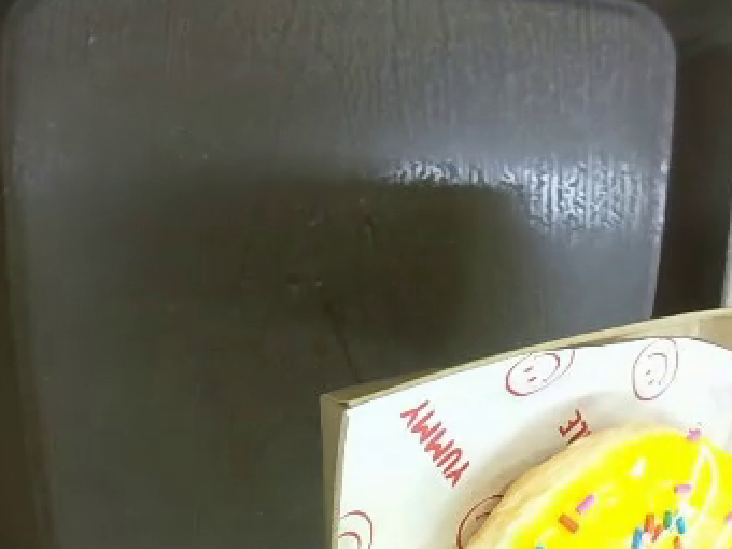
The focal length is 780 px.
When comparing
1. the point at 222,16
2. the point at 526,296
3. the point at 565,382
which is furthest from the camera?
the point at 526,296

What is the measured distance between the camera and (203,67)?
26.7 centimetres

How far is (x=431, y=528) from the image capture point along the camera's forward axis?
14.8 centimetres

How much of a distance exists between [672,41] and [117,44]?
0.206m

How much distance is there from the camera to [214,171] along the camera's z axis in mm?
275

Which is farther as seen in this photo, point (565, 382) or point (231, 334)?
point (231, 334)

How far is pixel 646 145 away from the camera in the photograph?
286mm

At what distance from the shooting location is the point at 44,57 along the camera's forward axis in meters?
0.260

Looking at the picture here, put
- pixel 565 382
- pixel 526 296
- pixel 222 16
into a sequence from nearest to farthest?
pixel 565 382
pixel 222 16
pixel 526 296

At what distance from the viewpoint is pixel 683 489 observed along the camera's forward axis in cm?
16.2

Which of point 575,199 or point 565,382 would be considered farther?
point 575,199

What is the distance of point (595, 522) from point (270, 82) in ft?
0.611

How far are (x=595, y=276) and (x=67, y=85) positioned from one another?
0.689ft

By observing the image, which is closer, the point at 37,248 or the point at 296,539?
the point at 37,248

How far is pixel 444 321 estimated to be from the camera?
0.961 ft

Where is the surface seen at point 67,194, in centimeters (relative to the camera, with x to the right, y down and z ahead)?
(-10.8, -3.1, 27.1)

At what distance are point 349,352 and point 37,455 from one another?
0.134 meters

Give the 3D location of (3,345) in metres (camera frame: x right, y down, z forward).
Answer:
(-0.139, 0.025, 0.276)

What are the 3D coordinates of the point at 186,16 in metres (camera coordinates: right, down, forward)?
(-0.062, -0.093, 0.262)

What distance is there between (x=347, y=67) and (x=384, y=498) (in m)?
0.174

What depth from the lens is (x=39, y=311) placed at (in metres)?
0.279

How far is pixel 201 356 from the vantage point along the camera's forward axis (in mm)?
288

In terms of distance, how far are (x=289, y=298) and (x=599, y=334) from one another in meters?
0.151
